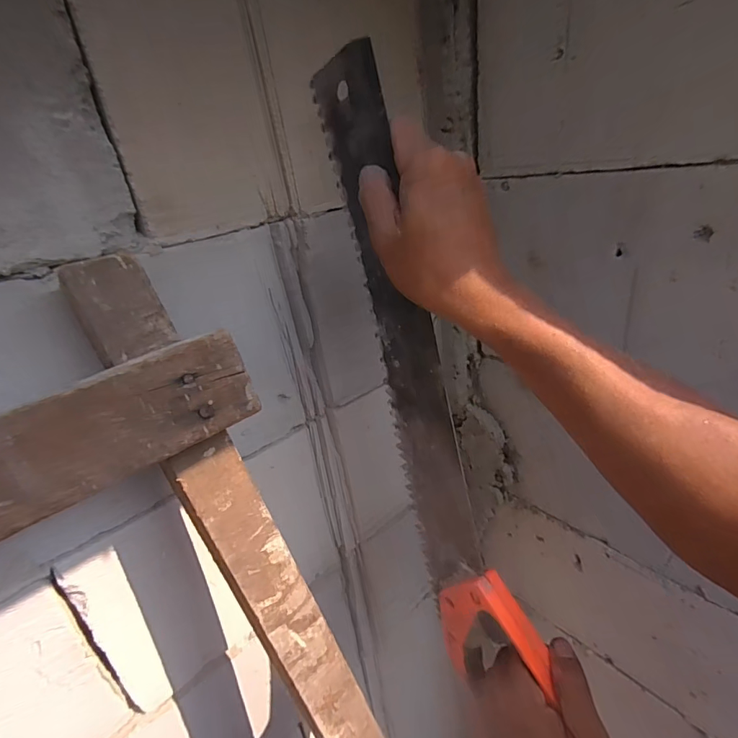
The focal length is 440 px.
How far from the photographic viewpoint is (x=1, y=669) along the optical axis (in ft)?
1.032

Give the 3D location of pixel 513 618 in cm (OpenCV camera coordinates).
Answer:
(11.1, 19.1, 33.3)

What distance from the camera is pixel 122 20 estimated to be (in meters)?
0.267

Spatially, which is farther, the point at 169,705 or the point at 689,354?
the point at 169,705

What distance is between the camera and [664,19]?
307 mm

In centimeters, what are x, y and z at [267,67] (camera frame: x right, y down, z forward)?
(-7.7, -22.8, 33.0)

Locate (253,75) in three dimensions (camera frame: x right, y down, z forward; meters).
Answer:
(-0.086, -0.218, 0.323)

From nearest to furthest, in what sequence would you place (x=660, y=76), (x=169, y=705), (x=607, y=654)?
(x=660, y=76) < (x=169, y=705) < (x=607, y=654)

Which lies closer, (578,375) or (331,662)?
(578,375)

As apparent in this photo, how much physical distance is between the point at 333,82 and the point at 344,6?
0.113 metres

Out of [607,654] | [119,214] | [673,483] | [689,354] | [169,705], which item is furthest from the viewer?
[607,654]

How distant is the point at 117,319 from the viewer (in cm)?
25.0

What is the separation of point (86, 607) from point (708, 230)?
560 mm

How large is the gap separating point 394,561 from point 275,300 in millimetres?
412

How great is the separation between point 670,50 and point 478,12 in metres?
0.172

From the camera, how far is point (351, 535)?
533 millimetres

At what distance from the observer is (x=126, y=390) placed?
0.221 meters

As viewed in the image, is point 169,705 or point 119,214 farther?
point 169,705

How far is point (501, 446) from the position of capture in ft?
1.834

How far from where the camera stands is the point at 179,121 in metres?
0.302

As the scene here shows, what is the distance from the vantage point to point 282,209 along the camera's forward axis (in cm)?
37.0

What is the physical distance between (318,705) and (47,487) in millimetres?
251

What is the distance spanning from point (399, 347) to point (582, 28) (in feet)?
0.952
